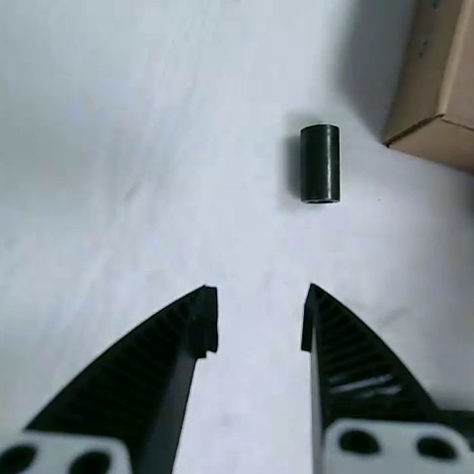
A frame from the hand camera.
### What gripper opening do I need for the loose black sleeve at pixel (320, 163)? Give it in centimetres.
1.8 cm.

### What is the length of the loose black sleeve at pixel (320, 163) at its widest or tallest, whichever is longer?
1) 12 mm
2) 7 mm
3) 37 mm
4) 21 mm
3)

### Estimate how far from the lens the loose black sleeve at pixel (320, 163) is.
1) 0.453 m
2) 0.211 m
2)

